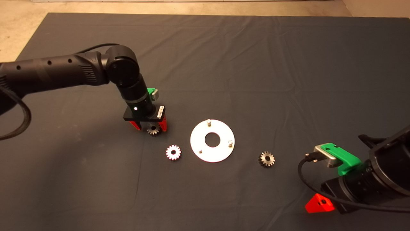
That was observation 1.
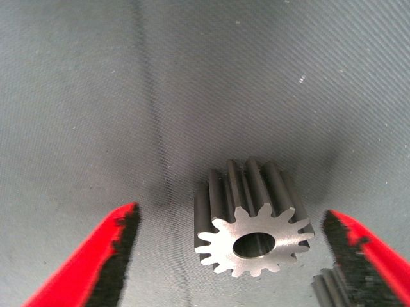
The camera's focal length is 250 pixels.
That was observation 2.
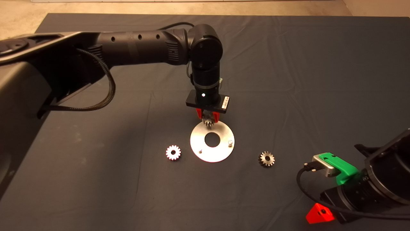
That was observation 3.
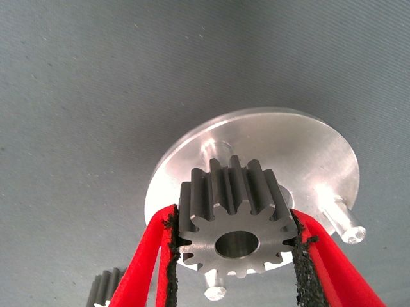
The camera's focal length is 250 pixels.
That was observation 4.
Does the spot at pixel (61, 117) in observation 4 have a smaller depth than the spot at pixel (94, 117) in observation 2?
No.
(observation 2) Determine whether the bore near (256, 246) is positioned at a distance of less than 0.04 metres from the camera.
No.
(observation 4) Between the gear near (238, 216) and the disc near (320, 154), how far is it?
~0.084 metres.
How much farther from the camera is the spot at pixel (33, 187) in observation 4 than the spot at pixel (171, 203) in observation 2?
0.031 metres.
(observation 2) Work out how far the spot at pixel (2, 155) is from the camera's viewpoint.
~0.086 metres.
